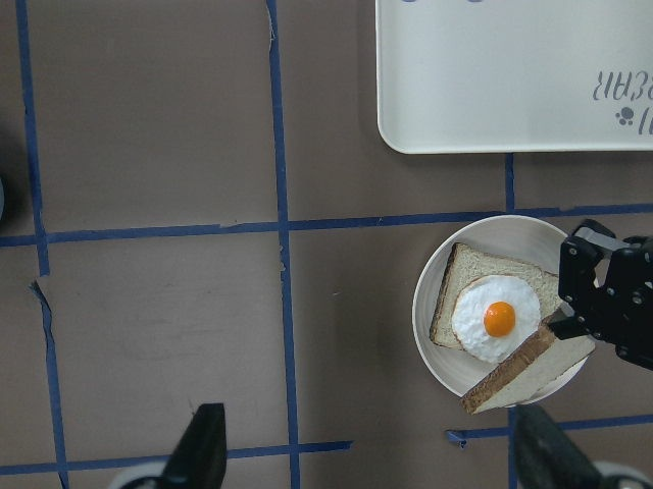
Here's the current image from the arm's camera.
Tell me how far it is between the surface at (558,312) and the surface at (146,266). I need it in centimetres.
approx. 37.9 cm
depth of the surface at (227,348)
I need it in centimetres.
approx. 48.9 cm
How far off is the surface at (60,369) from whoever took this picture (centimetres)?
approx. 47.8 cm
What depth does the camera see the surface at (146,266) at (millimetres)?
approx. 477 mm
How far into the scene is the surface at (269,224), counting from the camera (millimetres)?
approx. 483 mm
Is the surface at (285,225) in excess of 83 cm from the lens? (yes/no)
no
